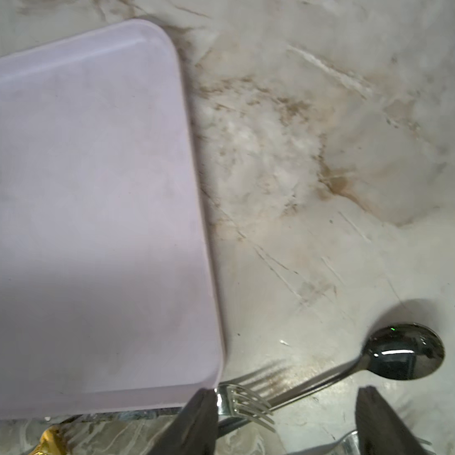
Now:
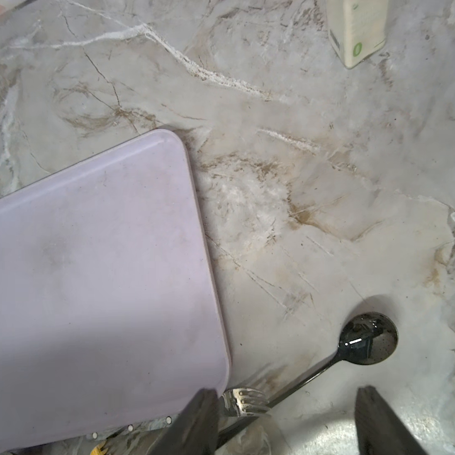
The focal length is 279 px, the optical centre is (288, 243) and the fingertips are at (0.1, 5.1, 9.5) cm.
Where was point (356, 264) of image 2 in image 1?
[399, 257]
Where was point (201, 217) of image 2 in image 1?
[196, 164]
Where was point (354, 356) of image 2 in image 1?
[382, 368]
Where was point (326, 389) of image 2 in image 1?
[340, 399]
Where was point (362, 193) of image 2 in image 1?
[422, 164]
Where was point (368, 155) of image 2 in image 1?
[439, 112]
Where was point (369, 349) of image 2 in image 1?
[411, 368]
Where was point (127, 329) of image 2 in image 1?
[89, 298]
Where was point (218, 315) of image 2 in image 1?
[213, 296]
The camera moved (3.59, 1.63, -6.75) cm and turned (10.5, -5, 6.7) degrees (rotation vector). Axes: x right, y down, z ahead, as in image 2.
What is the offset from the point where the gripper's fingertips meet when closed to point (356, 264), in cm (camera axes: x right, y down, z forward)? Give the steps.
In image 1: (399, 257)
Lens distortion: small
Without the rotation = (399, 257) rotated by (-10.5, 5, -6.7) degrees = (435, 295)
Shift in x = 435 - 356 = 79 px
Pixels from centre = 435 - 288 = 147 px
Depth = (focal length × move right - pixels from centre × move ahead) / shift = (279 × 3.59 - 147 × (-6.75)) / 79 = (1001.61 - (-992.25)) / 79 = 1993.86 / 79 = 25.2 cm
Right of the camera = (x - centre x) × depth / focal length = (356 - 288) × 25.2 / 279 = 6.1 cm
Down from the camera = (y - centre y) × depth / focal length = (264 - 243) × 25.2 / 279 = 1.9 cm
Offset = (right, down, depth) - fingertips = (6.1, 1.9, 25.2) - (0.1, 5.1, 9.5) = (6.0, -3.2, 15.7) cm
Between the fingers? no
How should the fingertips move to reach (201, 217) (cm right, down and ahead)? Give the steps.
In image 1: (196, 164)
Lens distortion: small
Without the rotation = (196, 164) rotated by (-10.5, 5, -6.7) degrees = (219, 227)
Shift in x = 219 - 201 = 18 px
Pixels from centre = 219 - 288 = -69 px
Depth = (focal length × move right - pixels from centre × move ahead) / shift = (279 × 3.59 - (-69) × (-6.75)) / 18 = (1001.61 - 465.75) / 18 = 535.86 / 18 = 29.8 cm
Right of the camera ≈ -9.2 cm
Down from the camera ≈ -2.5 cm
Offset = (right, down, depth) - fingertips = (-9.2, -2.5, 29.8) - (0.1, 5.1, 9.5) = (-9.3, -7.6, 20.3) cm
Between the fingers? no
